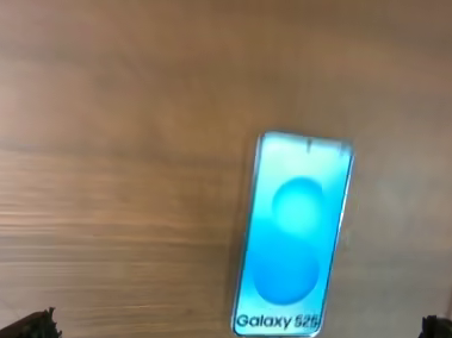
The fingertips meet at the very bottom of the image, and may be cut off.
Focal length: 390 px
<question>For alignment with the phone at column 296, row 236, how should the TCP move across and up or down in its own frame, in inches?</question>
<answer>right by 1.4, down by 2.9</answer>
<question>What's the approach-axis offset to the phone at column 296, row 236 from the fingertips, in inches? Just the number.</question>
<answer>6.6</answer>
